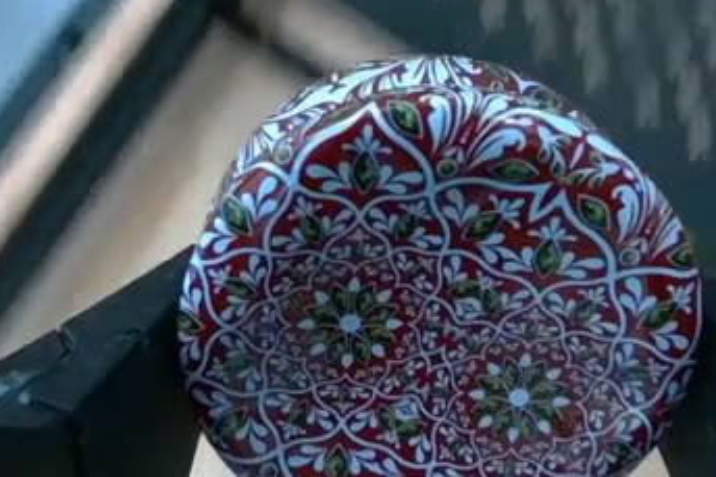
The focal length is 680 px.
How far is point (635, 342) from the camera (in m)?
0.080
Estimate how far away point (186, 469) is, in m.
0.091
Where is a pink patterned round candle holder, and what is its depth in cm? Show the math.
Pixel: (442, 311)
Edges: (213, 210), (669, 413)
Apparent size = √((669 - 213)² + (413 - 210)²) = 499 px
True size ≈ 6.1 cm
Depth = focal length · true size / apparent size = 680 · 6.1 / 499 = 8.3 cm
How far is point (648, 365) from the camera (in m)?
0.081
